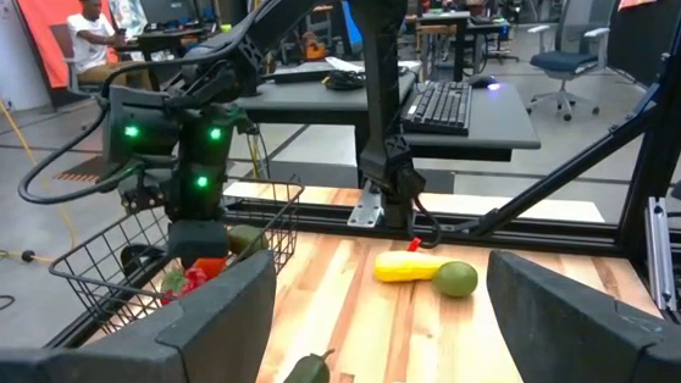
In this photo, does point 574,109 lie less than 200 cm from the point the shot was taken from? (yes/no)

no

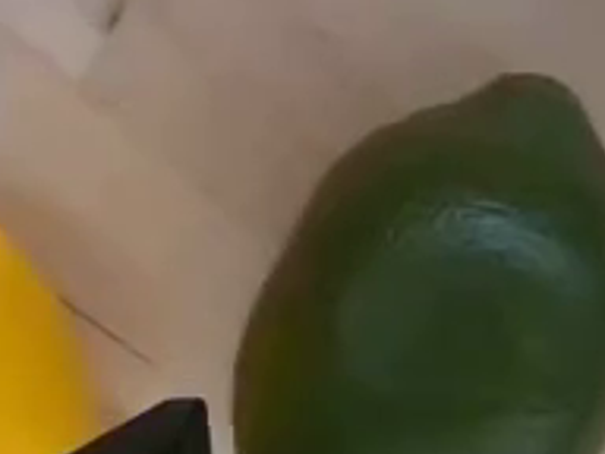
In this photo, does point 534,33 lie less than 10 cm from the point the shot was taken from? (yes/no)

no

